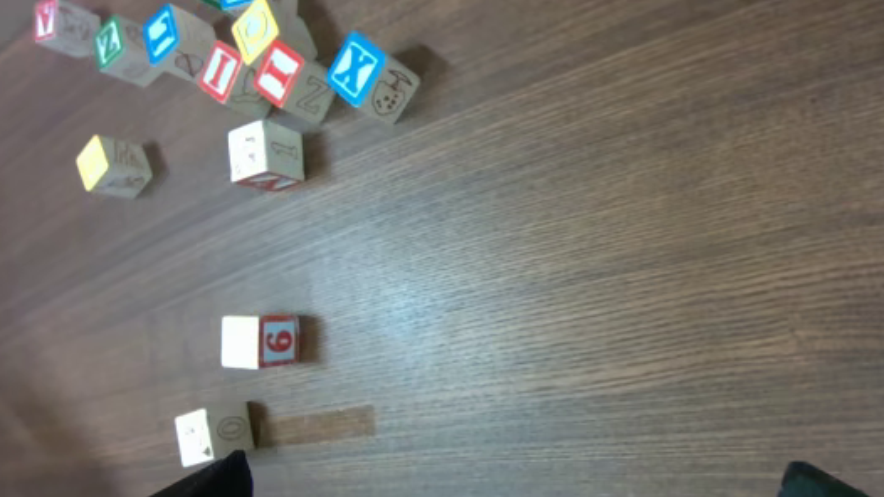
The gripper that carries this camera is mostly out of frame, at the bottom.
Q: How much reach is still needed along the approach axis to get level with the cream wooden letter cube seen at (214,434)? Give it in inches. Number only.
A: 7.0
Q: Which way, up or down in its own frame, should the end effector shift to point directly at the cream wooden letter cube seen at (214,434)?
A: down
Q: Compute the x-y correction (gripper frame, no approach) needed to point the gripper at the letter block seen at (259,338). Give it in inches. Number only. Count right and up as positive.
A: (-5.6, -3.1)
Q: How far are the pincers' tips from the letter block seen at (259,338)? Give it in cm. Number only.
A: 24.9
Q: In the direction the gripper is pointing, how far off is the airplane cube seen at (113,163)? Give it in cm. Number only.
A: 29.6
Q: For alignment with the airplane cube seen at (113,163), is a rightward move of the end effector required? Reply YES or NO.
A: NO
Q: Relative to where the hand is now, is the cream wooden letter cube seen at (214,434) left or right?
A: left
